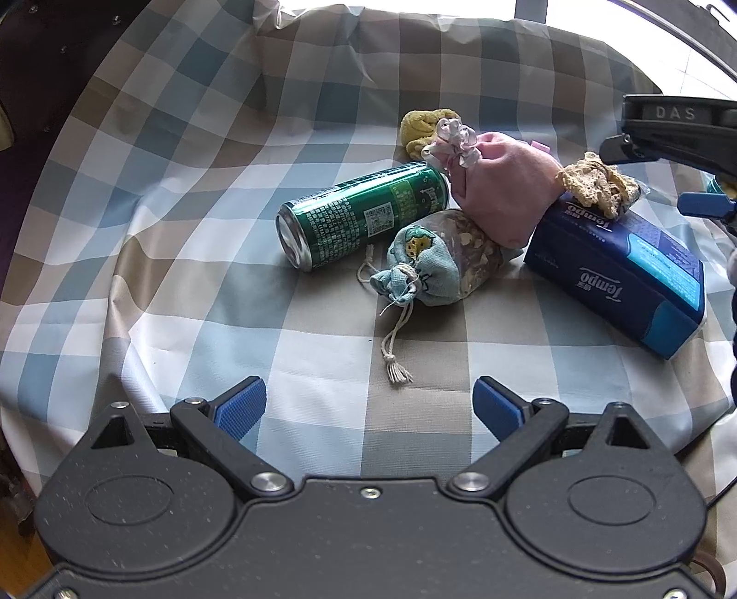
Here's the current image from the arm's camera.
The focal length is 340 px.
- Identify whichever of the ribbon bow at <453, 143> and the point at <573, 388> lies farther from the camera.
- the ribbon bow at <453, 143>
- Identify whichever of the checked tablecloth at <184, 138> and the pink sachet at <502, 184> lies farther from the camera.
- the checked tablecloth
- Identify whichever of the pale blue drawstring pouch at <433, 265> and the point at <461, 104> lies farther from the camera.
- the point at <461, 104>
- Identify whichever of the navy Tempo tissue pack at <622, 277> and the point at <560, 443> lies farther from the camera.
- the navy Tempo tissue pack at <622, 277>
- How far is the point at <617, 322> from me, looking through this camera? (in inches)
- about 8.9 inches
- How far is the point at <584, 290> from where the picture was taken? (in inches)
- about 9.4 inches
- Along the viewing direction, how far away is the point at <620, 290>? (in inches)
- about 8.4 inches
